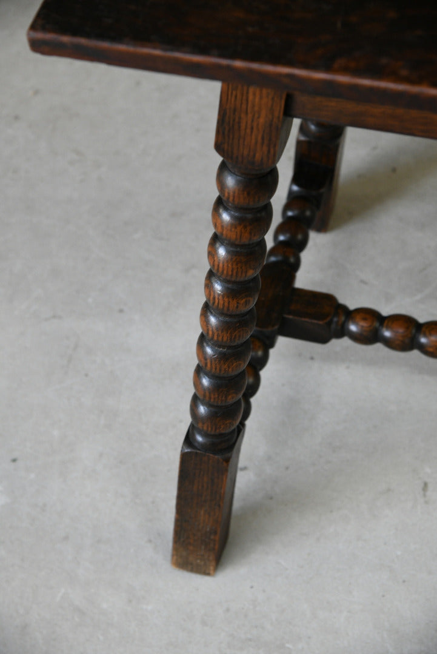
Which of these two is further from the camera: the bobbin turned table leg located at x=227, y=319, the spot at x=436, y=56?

The bobbin turned table leg located at x=227, y=319 is more distant.

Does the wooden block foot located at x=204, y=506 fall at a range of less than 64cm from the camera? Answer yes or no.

no

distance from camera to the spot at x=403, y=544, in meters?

The camera is 1.181m from the spot at x=403, y=544.

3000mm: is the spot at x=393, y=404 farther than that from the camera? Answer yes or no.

no

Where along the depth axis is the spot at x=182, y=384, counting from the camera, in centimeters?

Close to 131.9cm.

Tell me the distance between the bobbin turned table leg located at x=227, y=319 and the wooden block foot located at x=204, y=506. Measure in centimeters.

Estimated: 19.7cm.

